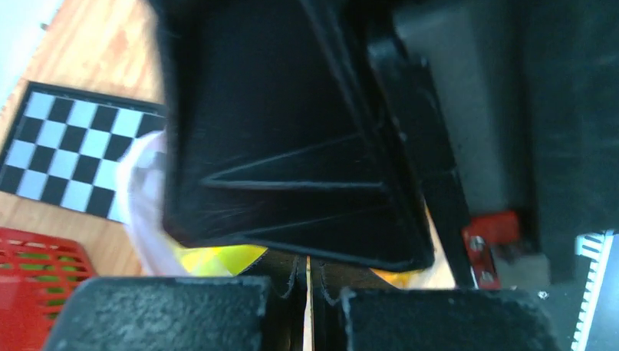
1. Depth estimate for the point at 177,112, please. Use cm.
6.1
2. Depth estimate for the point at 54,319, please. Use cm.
33.0
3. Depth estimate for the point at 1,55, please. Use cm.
51.9
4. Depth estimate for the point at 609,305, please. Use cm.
34.3
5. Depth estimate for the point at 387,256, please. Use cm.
7.0
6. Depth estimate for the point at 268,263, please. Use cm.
8.6
